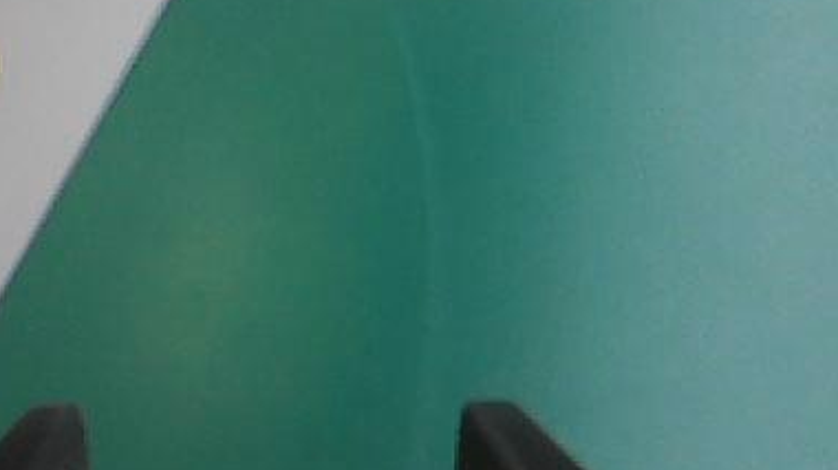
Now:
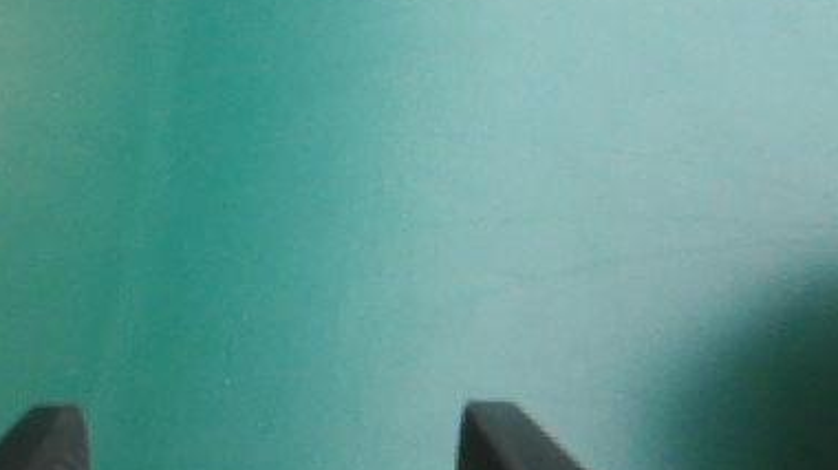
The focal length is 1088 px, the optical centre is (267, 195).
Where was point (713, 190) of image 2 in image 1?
out of view
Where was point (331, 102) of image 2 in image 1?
out of view
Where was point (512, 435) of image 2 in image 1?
on the gripper
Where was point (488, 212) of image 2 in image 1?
out of view
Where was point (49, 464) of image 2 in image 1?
on the gripper
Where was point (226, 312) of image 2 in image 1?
out of view
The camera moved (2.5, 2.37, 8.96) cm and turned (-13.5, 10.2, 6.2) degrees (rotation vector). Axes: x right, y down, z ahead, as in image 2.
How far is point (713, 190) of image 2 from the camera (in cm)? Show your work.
In image 1: out of view, so can't triangulate
Estimated depth ~ 33.3 cm
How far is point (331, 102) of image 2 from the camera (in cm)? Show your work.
In image 1: out of view, so can't triangulate
Estimated depth ~ 34.9 cm
